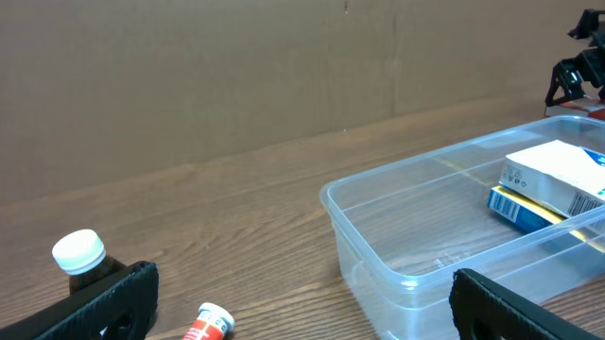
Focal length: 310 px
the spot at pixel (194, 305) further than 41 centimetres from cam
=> No
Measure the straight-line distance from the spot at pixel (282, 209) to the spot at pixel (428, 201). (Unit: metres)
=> Around 0.192 metres
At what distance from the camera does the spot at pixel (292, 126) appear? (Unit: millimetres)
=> Around 615 millimetres
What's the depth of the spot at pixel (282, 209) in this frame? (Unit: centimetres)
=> Around 42.7 centimetres
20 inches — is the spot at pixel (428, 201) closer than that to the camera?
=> Yes
